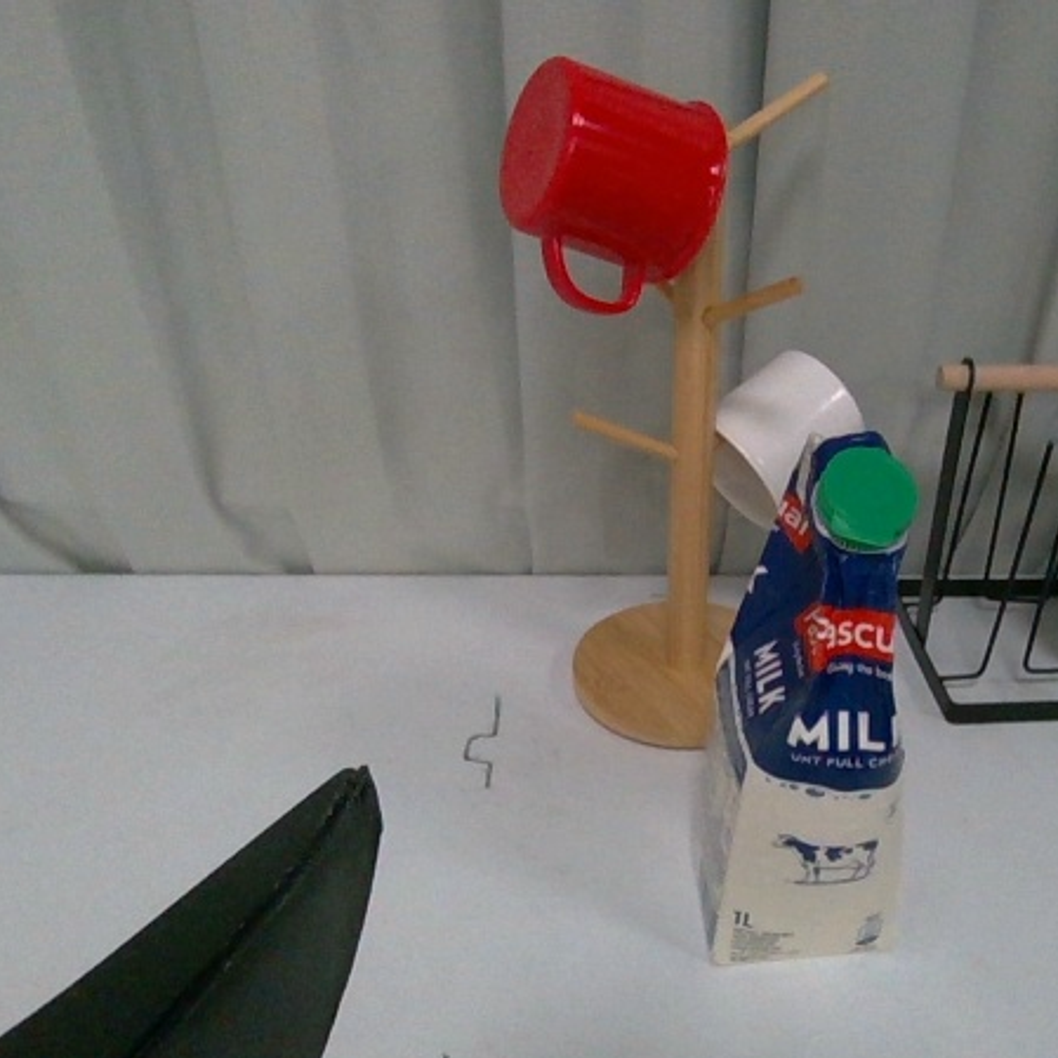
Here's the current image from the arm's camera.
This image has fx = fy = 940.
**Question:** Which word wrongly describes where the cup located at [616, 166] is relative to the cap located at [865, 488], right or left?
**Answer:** right

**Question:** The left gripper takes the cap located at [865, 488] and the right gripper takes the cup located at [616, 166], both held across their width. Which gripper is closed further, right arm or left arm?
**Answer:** left arm

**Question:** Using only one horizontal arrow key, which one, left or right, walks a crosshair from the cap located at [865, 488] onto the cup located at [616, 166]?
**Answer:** left

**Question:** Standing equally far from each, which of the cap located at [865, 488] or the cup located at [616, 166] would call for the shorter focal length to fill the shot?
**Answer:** the cup

